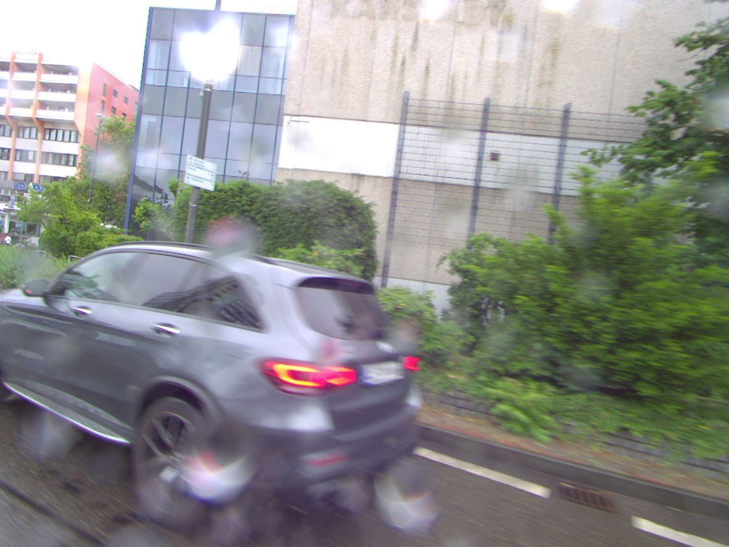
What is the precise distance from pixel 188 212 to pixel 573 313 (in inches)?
483

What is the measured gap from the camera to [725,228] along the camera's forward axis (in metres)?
10.4

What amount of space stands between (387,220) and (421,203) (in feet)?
3.79

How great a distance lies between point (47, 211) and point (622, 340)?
88.4 ft

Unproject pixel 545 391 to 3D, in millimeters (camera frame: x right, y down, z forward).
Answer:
(2281, 1433, 5758)

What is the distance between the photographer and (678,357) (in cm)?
503

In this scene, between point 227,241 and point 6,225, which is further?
point 6,225

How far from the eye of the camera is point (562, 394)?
576 cm

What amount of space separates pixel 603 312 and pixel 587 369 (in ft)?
2.34

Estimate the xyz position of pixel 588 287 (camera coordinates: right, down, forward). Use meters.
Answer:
(2.93, 0.18, 6.05)

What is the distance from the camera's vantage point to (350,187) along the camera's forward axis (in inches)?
565

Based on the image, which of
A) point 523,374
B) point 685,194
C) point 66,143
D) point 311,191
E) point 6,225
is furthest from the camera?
point 66,143

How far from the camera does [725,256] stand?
9624 millimetres

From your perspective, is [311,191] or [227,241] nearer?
[311,191]

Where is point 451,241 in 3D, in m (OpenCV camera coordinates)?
(2.66, -0.95, 14.04)

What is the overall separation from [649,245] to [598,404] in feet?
6.15

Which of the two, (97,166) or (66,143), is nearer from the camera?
(97,166)

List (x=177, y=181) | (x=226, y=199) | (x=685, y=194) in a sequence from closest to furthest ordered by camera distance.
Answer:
(x=685, y=194) < (x=226, y=199) < (x=177, y=181)

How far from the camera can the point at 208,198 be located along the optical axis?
1395 centimetres

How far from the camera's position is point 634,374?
5.37 meters

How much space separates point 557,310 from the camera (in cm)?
621

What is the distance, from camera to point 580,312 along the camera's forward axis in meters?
5.73

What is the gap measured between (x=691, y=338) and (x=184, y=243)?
13.5 meters
